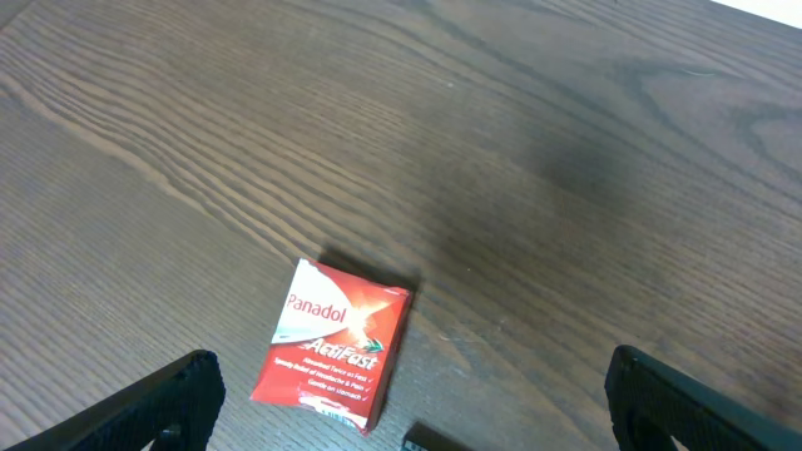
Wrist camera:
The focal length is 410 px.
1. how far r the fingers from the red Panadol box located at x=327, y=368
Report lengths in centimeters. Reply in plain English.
I estimate 14.5 cm.
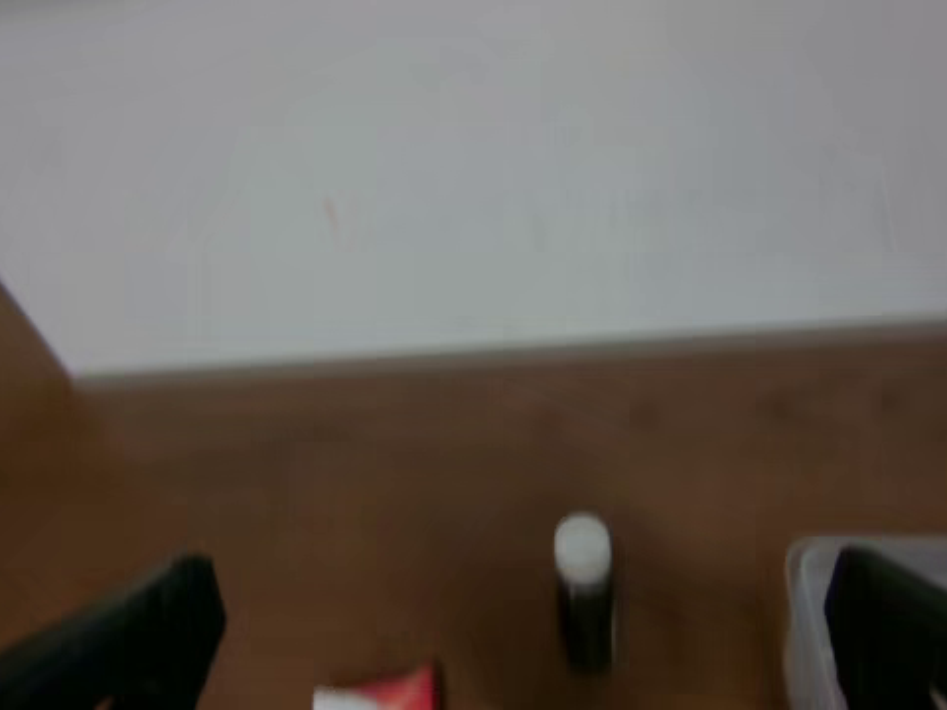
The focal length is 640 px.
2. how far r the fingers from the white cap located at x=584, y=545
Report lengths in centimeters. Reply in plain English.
I estimate 25.8 cm.
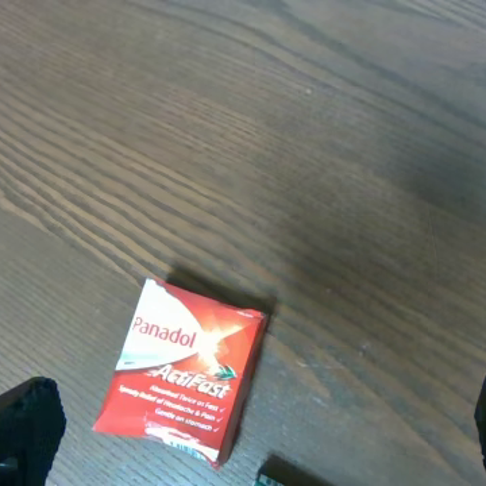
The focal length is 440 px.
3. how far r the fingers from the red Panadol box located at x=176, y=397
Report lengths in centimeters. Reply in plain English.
I estimate 14.5 cm.
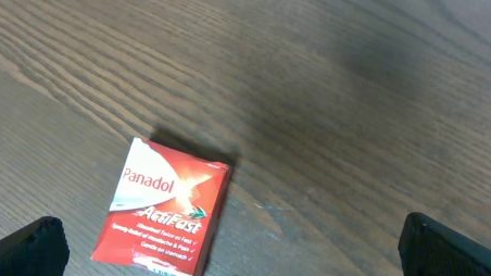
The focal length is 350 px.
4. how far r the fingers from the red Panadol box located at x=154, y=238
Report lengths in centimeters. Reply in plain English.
I estimate 14.6 cm.
